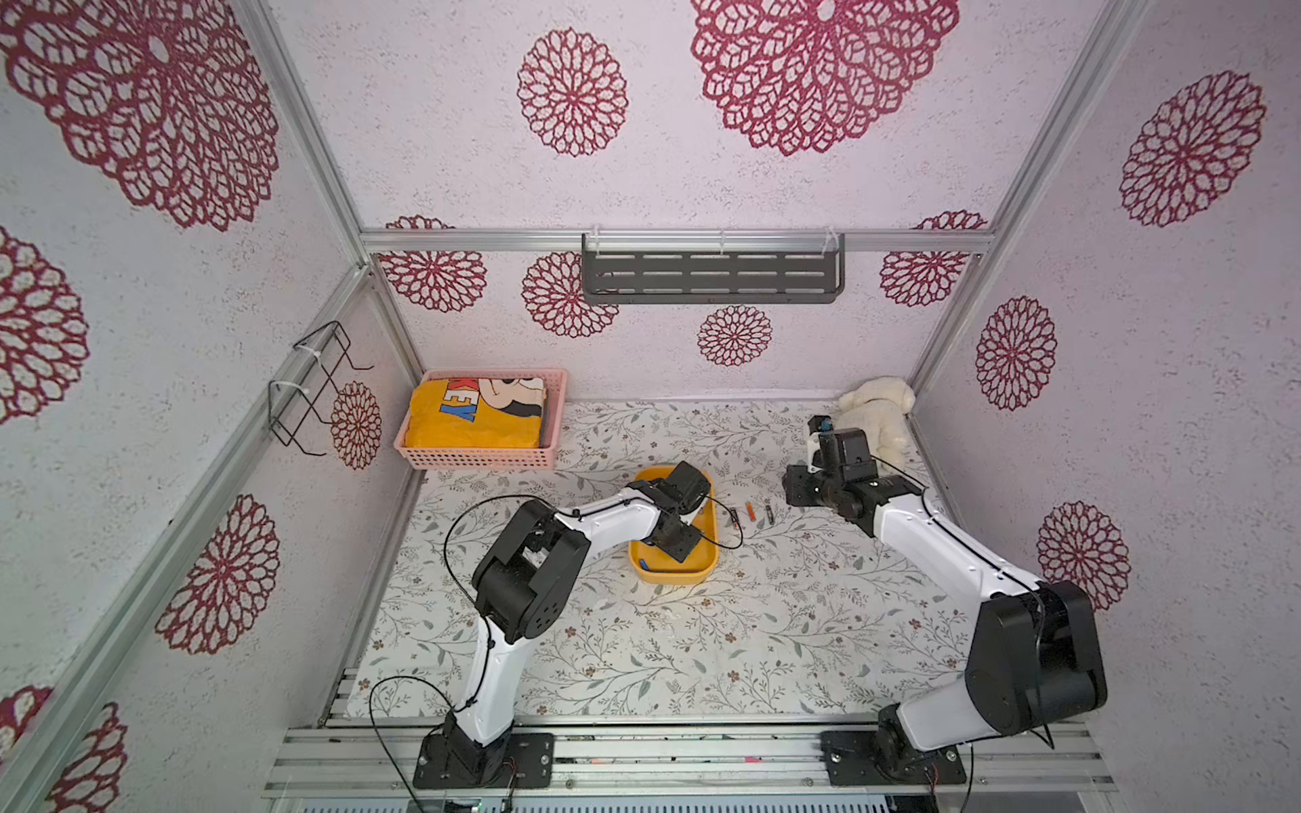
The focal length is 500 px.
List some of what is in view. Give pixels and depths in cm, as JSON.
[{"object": "yellow folded cartoon shirt", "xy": [507, 412], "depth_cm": 112.4}, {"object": "pink plastic basket", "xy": [455, 418], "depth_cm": 109.7}]
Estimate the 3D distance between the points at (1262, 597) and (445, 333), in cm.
134.0
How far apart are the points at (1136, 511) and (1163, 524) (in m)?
0.04
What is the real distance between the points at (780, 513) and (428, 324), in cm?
86.2
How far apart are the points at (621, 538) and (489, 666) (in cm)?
21.5
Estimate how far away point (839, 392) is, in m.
1.26
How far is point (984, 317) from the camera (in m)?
1.02
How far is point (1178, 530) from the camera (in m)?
0.65
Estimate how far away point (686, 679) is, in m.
0.83
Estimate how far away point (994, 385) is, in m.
1.00
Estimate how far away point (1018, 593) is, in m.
0.46
